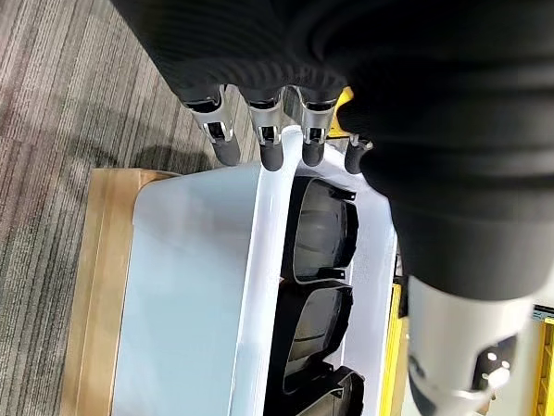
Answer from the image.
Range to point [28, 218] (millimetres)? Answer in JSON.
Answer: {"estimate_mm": 452}
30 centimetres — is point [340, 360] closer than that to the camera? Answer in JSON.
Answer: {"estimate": false}
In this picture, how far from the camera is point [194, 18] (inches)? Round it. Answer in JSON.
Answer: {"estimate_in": 3}
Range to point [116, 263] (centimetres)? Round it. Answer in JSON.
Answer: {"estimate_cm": 42}
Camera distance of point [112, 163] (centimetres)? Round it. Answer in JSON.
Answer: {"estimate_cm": 54}
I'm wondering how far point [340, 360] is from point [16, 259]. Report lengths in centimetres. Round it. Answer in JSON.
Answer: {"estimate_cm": 57}
